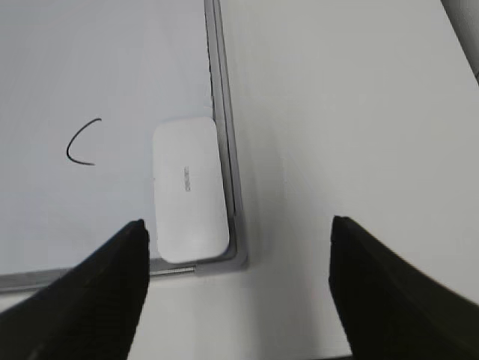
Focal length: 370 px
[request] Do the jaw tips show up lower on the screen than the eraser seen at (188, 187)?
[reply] Yes.
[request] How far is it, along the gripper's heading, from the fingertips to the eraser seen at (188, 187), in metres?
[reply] Something like 0.191 m.
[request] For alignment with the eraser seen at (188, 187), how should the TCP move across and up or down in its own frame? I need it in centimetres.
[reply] It's 4.0 cm left and 8.0 cm down.
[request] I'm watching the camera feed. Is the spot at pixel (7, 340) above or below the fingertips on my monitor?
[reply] The spot at pixel (7, 340) appears below the fingertips in the frame.
